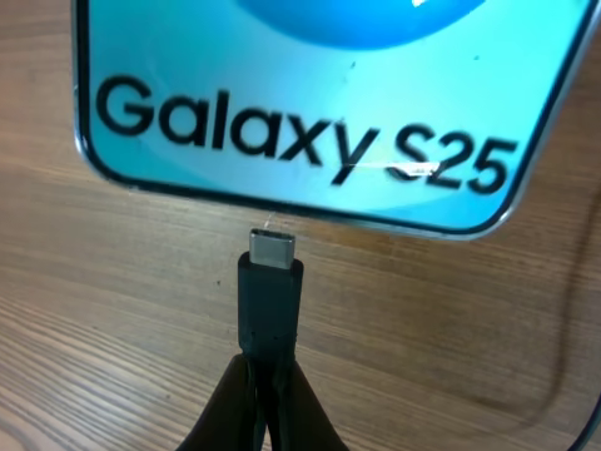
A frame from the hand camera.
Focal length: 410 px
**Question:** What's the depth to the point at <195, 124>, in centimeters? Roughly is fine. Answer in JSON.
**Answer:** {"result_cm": 6}

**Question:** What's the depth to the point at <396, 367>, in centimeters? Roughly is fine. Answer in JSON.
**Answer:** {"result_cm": 27}

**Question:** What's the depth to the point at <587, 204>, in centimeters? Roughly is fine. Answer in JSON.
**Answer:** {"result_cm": 25}

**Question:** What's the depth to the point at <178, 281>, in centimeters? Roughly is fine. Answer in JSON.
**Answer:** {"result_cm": 31}

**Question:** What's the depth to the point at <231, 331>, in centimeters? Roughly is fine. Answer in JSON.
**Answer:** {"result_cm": 30}

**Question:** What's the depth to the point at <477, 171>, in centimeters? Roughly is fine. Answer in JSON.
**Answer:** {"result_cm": 7}

